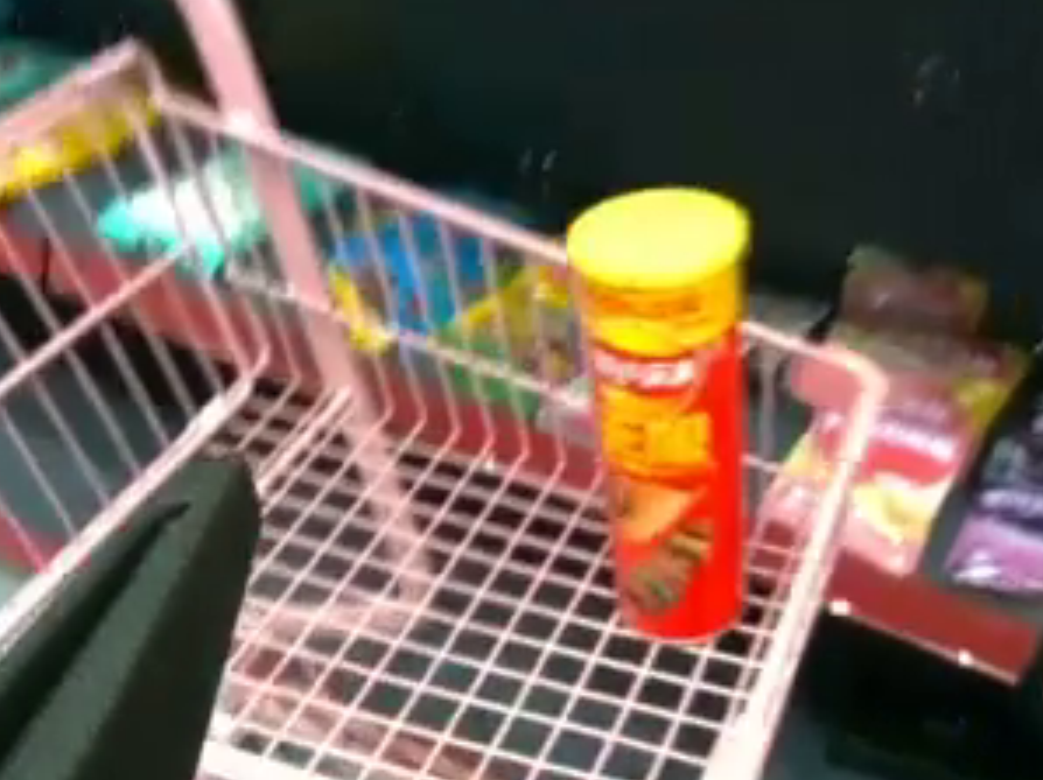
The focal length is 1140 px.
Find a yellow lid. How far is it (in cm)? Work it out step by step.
Pixel: (659, 239)
Edge pixels: (568, 239), (747, 239)
Size in pixels = 747 − 568 = 179 px
Real size ≈ 7.0 cm
Distance = focal length × real size ÷ size in pixels = 1140 × 7.0 ÷ 179 = 44.6 cm
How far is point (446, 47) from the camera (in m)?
0.981
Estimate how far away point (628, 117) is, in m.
0.950
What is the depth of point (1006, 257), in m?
0.884
